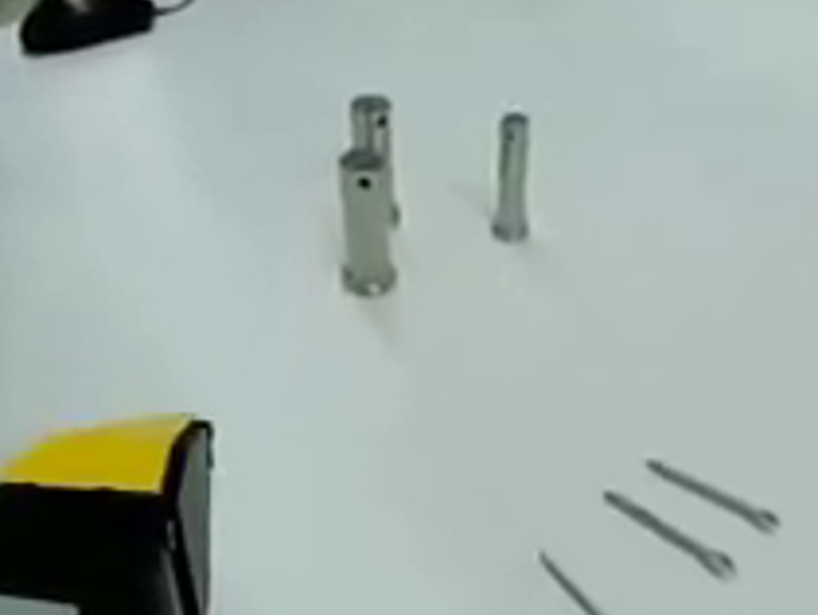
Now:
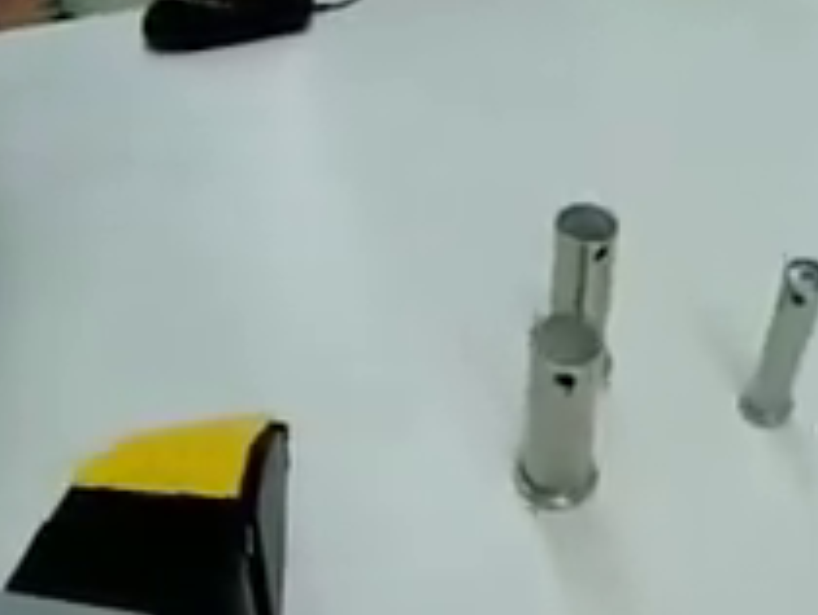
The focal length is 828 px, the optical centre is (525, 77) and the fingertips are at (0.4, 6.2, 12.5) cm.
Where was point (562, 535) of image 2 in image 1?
[378, 312]
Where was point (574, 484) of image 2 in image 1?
[382, 277]
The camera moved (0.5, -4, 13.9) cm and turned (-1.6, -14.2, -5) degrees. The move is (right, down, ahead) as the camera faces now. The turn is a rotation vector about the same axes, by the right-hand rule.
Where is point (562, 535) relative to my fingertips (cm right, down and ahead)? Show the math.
Same point in image 1: (378, 312)
Lens distortion: too large to triangulate
Depth: about 21.3 cm
Right of the camera: about 1.1 cm
Down from the camera: about 13.2 cm
Offset = (right, down, depth) - fingertips = (1.1, 13.2, 21.3) - (0.4, 6.2, 12.5) = (0.7, 7.0, 8.8) cm
Is that point where the fingertips would close? no
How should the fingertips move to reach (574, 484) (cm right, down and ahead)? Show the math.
Same point in image 1: (382, 277)
Lens distortion: too large to triangulate
Depth: about 22.2 cm
Right of the camera: about 1.4 cm
Down from the camera: about 12.0 cm
Offset = (right, down, depth) - fingertips = (1.4, 12.0, 22.2) - (0.4, 6.2, 12.5) = (1.0, 5.8, 9.7) cm
Is that point where the fingertips would close? no
